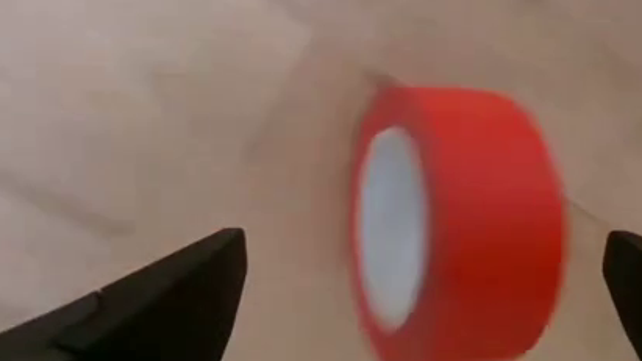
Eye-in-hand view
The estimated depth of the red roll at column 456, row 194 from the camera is 8.6 cm.
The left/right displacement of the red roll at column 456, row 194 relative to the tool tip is 0.2 cm right.
